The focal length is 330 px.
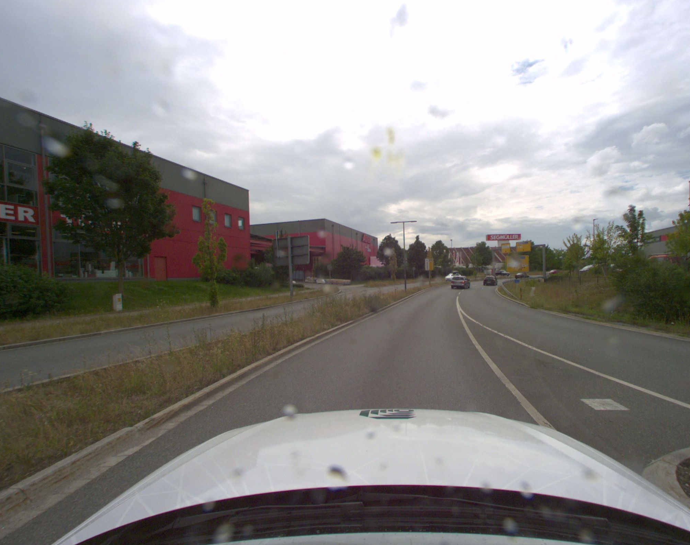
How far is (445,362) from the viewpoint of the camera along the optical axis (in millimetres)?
6354

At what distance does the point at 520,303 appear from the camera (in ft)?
71.0

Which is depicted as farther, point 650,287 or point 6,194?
point 6,194

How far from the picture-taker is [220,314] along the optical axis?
16700 mm

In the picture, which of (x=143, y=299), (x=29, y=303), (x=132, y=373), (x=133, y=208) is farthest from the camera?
(x=143, y=299)

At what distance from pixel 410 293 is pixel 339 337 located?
22.0 m

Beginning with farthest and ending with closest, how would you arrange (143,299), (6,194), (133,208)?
(6,194) > (143,299) > (133,208)

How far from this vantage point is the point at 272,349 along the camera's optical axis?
307 inches

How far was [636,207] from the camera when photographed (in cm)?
2589

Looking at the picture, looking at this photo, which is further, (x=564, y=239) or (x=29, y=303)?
(x=564, y=239)

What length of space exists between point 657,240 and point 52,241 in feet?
149

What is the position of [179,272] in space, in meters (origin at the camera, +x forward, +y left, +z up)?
(33.23, 15.18, -0.05)

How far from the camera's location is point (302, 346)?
819cm

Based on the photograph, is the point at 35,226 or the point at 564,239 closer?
the point at 35,226

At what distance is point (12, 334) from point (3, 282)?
6.88 meters

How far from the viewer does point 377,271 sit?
6344cm

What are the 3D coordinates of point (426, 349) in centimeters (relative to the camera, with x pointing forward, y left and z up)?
(757, -194, -178)

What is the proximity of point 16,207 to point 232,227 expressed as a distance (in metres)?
18.8

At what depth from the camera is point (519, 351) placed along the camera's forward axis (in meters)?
7.08

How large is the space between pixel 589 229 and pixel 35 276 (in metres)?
34.7

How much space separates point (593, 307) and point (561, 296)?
203 inches

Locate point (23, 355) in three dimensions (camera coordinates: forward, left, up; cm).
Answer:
(868, 745, -194)

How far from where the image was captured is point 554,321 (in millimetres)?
13071
